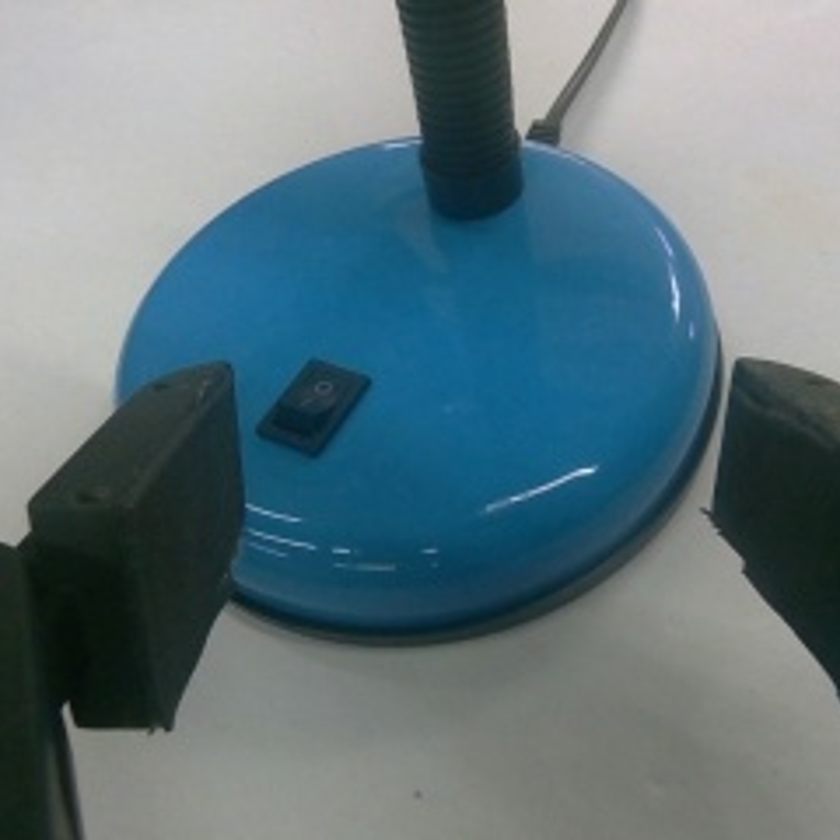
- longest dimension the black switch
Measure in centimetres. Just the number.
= 1.9
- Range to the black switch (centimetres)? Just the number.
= 15.2
